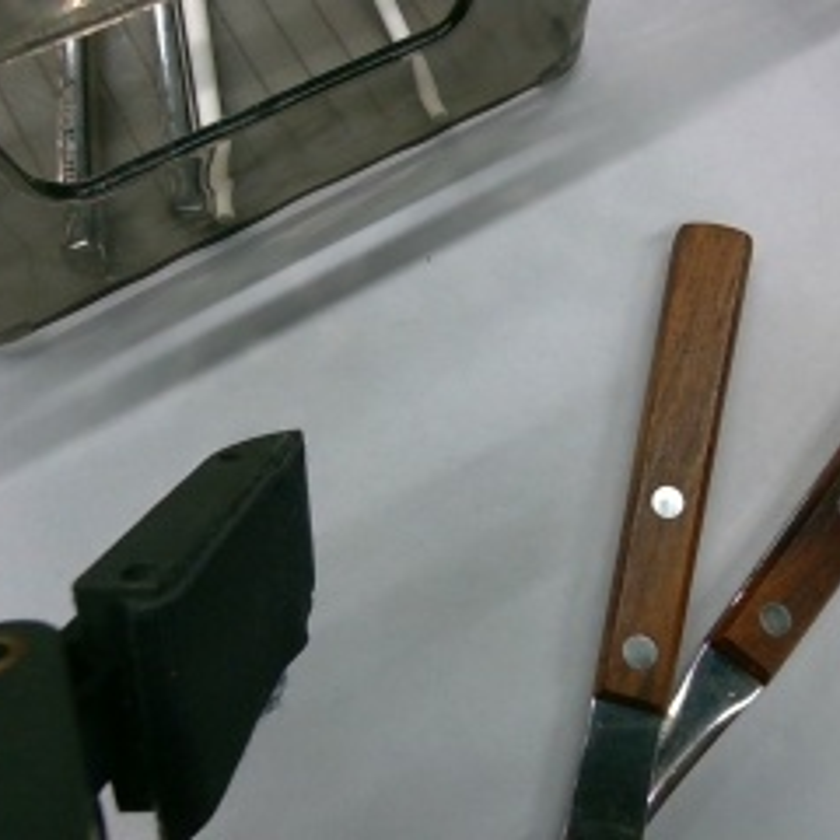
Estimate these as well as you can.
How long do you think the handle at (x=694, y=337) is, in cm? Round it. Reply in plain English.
Lengthwise, the handle at (x=694, y=337) comes in at around 10 centimeters.

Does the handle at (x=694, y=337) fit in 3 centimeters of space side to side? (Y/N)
Y

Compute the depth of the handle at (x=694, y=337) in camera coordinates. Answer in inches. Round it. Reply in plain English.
The handle at (x=694, y=337) sits 6 inches from the camera.

